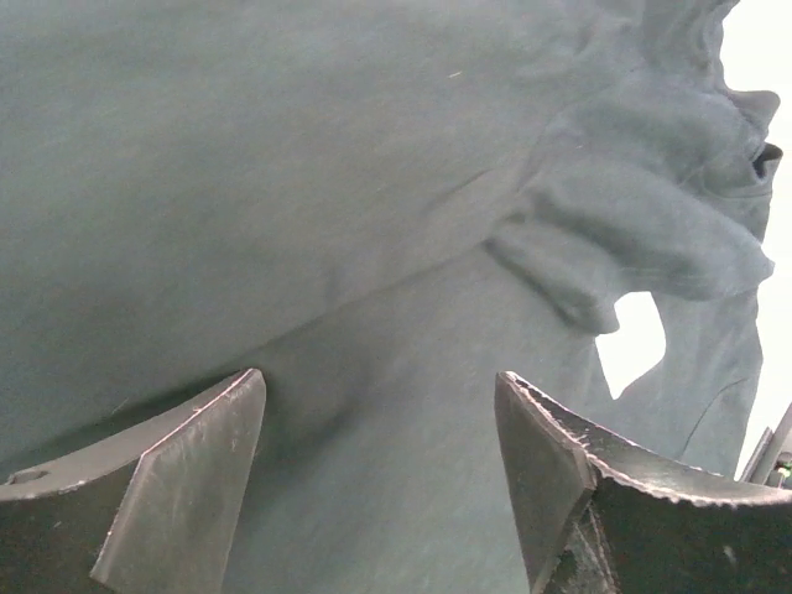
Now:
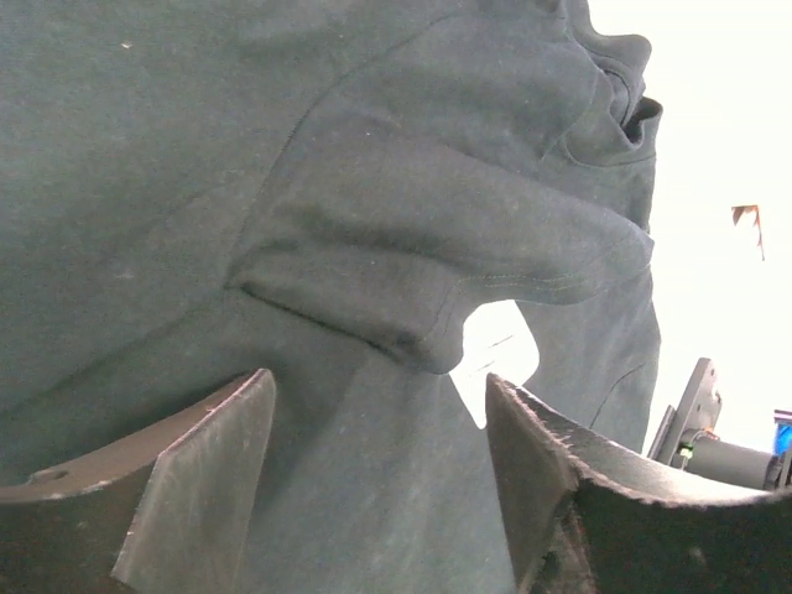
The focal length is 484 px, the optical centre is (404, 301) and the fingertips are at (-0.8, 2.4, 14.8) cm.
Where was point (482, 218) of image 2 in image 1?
[652, 217]
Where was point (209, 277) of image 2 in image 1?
[478, 231]
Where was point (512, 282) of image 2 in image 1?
[658, 276]
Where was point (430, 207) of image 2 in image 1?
[618, 203]
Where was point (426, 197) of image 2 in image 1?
[618, 195]
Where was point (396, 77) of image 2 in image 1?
[599, 109]
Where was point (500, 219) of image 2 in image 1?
[665, 220]
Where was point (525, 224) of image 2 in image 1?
[682, 226]
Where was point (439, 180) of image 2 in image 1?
[628, 183]
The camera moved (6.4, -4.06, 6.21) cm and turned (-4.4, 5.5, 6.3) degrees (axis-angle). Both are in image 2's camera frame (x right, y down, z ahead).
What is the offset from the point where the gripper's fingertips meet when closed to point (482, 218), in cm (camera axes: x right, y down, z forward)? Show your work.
Same point in image 1: (652, 217)
Lens distortion: small
Without the rotation = (652, 217) rotated by (4.4, -5.5, -6.3) degrees = (588, 159)
Disparity in x = 588 - 482 = 106 px
Pixels from centre = 588 - 404 = 184 px
Depth = (focal length * move right - pixels from centre * move ahead) / disparity = (484 * 6.4 - 184 * 6.21) / 106 = (3097.6 - 1142.64) / 106 = 1954.96 / 106 = 18.4 cm
Right of the camera = (x - centre x) * depth / focal length = (482 - 404) * 18.4 / 484 = 3.0 cm
Down from the camera = (y - centre y) * depth / focal length = (218 - 301) * 18.4 / 484 = -3.2 cm
Offset = (right, down, depth) - fingertips = (3.0, -3.2, 18.4) - (-0.8, 2.4, 14.8) = (3.8, -5.6, 3.6) cm
Between the fingers? no
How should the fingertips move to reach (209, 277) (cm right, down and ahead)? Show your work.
Same point in image 1: (478, 231)
Lens distortion: small
Without the rotation = (478, 231) rotated by (4.4, -5.5, -6.3) degrees = (422, 188)
Disparity in x = 422 - 209 = 213 px
Pixels from centre = 422 - 404 = 18 px
Depth = (focal length * move right - pixels from centre * move ahead) / disparity = (484 * 6.4 - 18 * 6.21) / 213 = (3097.6 - 111.78) / 213 = 2985.82 / 213 = 14.0 cm
Right of the camera = (x - centre x) * depth / focal length = (209 - 404) * 14.0 / 484 = -5.6 cm
Down from the camera = (y - centre y) * depth / focal length = (277 - 301) * 14.0 / 484 = -0.7 cm
Offset = (right, down, depth) - fingertips = (-5.6, -0.7, 14.0) - (-0.8, 2.4, 14.8) = (-4.8, -3.1, -0.8) cm
Between the fingers? no
